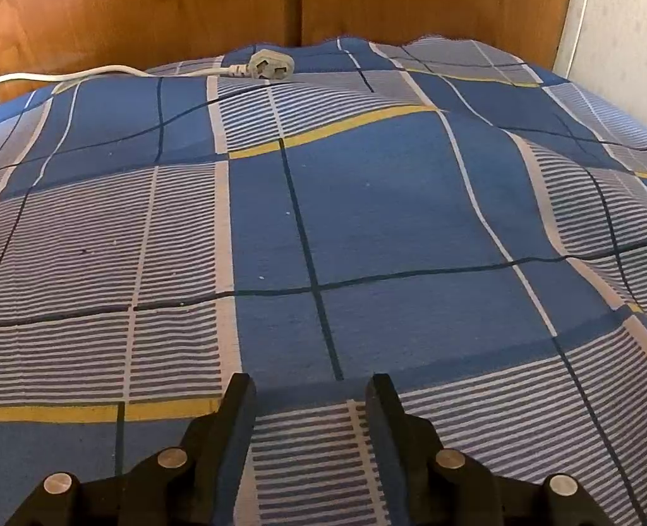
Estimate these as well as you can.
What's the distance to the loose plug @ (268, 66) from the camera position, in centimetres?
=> 28.4 cm from the camera.
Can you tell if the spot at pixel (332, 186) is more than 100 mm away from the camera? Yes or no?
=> Yes.
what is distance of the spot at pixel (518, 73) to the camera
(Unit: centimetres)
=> The camera is 36.1 cm from the spot at pixel (518, 73).
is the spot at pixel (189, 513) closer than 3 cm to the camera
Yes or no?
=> No.
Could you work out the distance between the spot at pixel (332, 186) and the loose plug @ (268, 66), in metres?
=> Close to 0.151 m.
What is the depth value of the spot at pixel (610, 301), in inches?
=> About 5.8 in from the camera.
